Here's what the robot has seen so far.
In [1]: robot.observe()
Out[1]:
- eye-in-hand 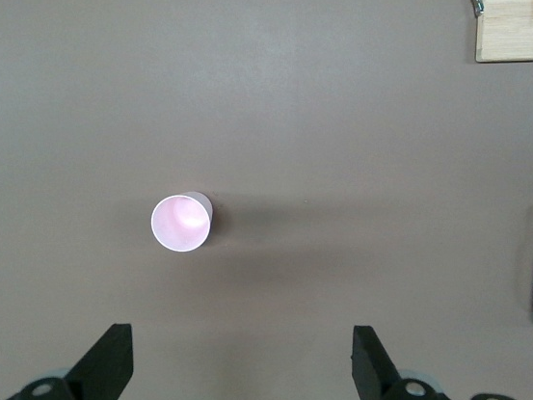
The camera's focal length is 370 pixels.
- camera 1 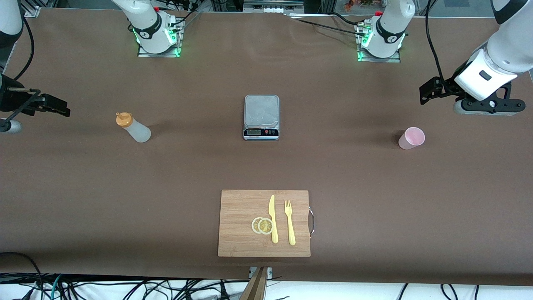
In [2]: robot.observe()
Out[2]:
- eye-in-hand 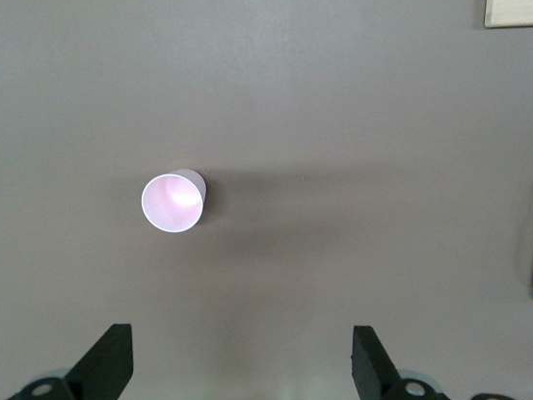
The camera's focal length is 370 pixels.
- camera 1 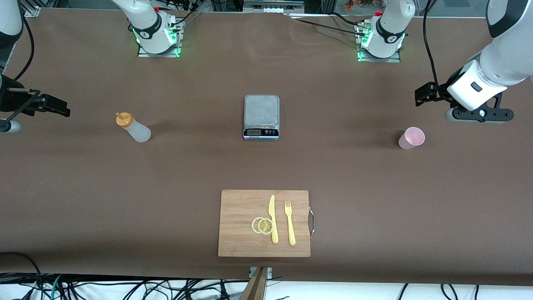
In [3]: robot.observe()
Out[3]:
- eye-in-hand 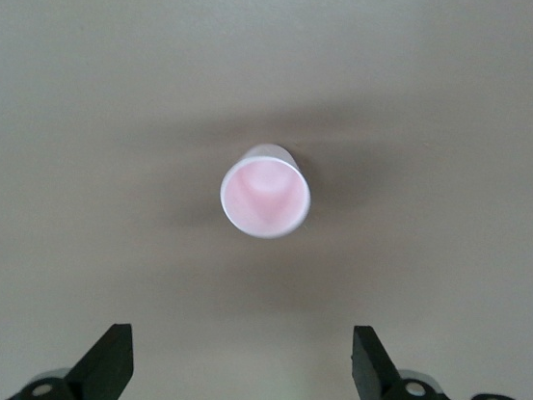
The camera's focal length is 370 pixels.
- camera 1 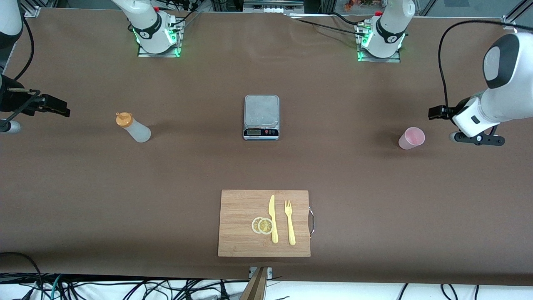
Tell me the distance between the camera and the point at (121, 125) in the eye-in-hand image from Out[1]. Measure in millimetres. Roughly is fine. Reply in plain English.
Roughly 541 mm from the viewpoint.
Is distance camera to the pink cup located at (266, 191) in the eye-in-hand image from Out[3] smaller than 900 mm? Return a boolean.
true
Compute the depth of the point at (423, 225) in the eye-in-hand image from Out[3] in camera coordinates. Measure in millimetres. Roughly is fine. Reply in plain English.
Looks like 422 mm.
